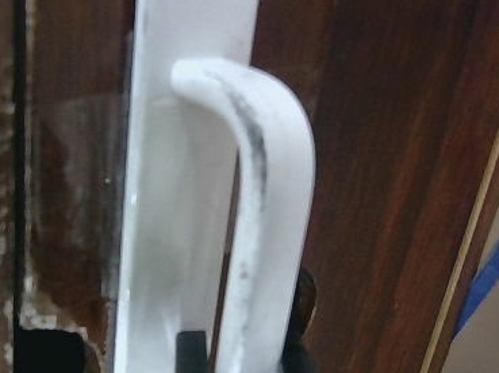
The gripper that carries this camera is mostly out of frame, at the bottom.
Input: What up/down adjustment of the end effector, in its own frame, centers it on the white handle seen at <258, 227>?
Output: Moving 0.043 m up aligns it.
